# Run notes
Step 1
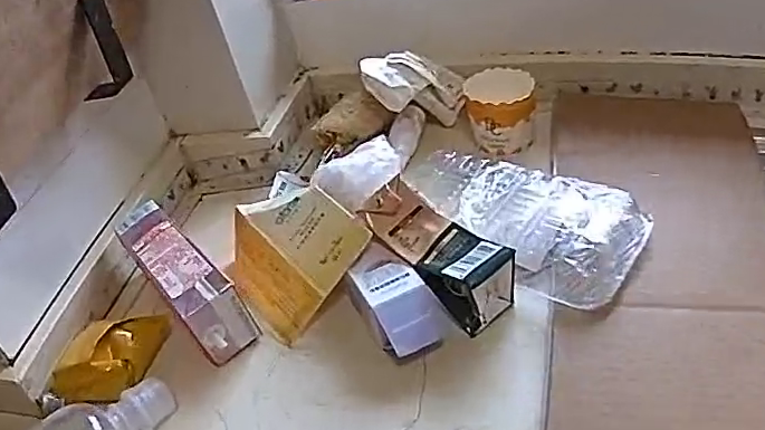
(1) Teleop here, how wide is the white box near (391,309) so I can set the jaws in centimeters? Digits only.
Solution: 3.9
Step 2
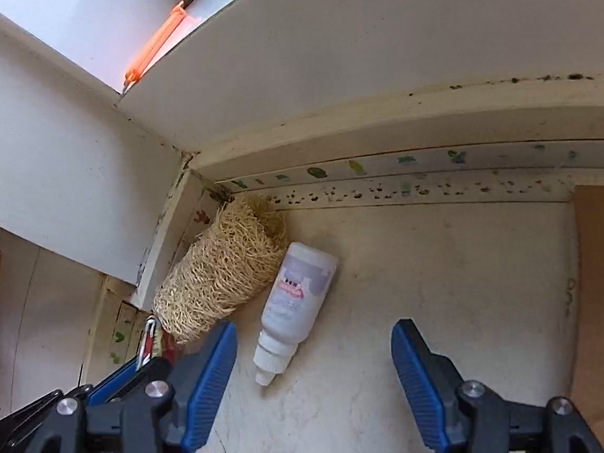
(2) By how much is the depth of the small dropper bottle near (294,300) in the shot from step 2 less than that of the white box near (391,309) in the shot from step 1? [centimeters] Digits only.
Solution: 23.5
